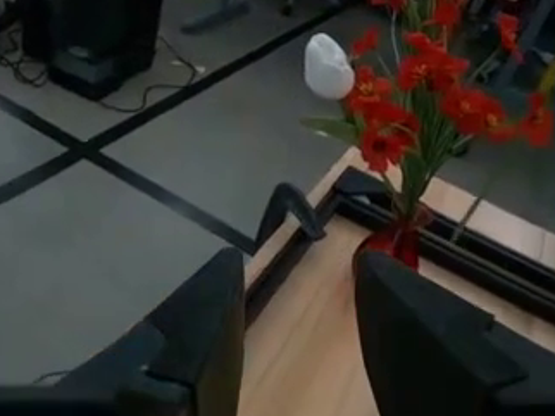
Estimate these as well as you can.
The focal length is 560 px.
Q1. How far apart, point to point, are the white bud at (328, 71) and the red flower at (538, 123)? Report lengths in meters.
A1. 0.150

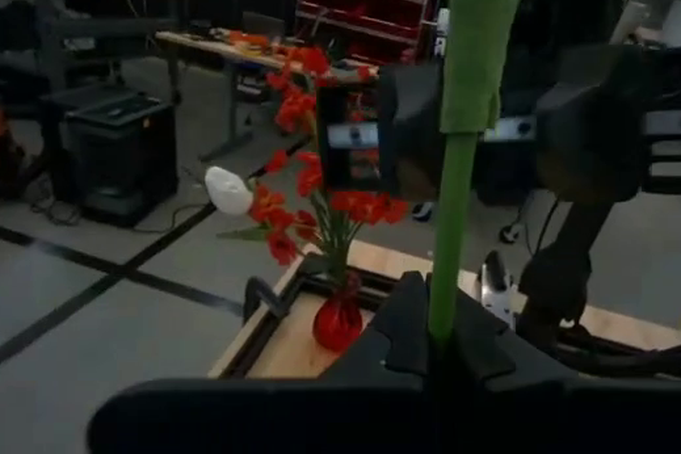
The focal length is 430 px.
Q2. How far apart, point to point, are the small red vase at (339, 322) and the soft white tulip at (230, 197)? Report lengths in meters.
A2. 0.261

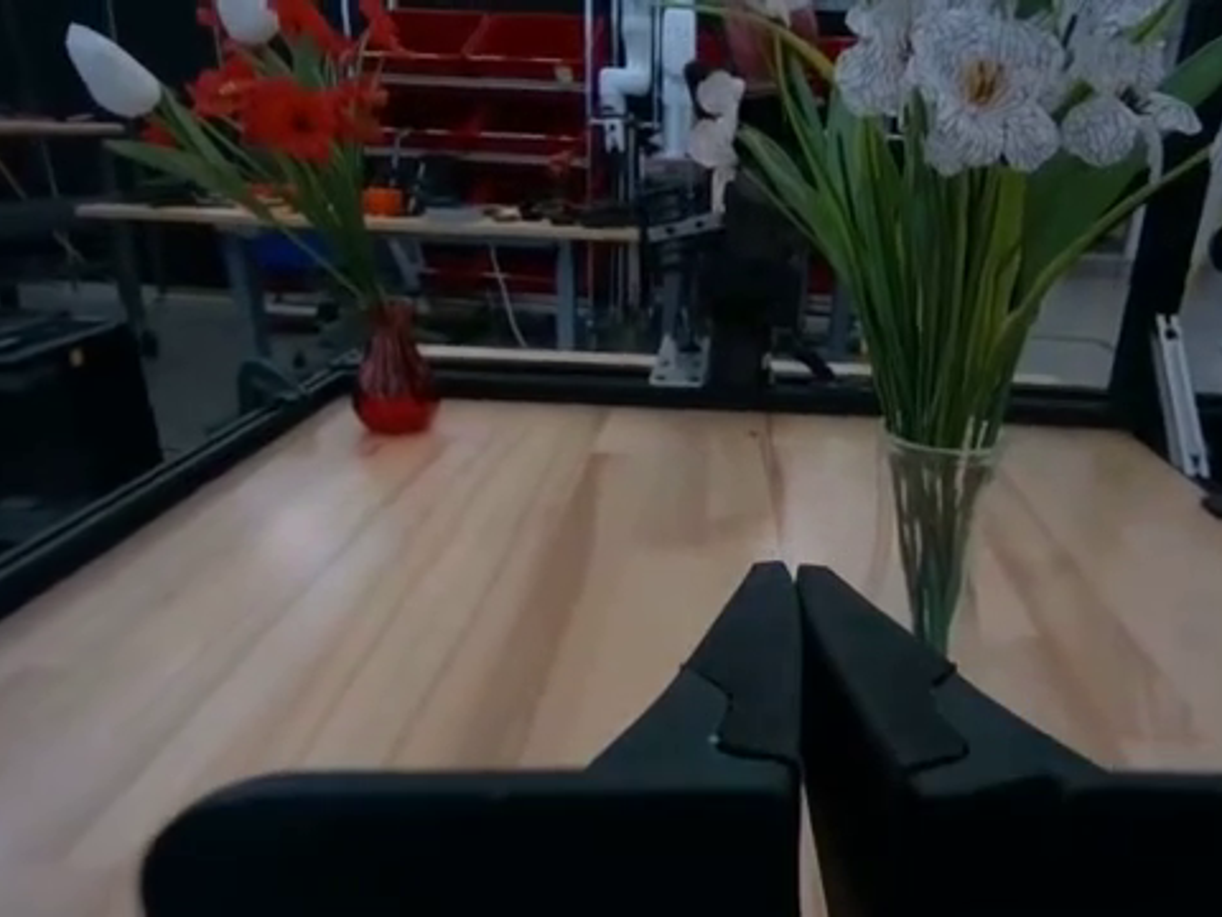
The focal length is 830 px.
Q3. How far apart, point to point, are the red flower at (294, 126) and the small red vase at (395, 396)? Report lengths in meters.
A3. 0.215

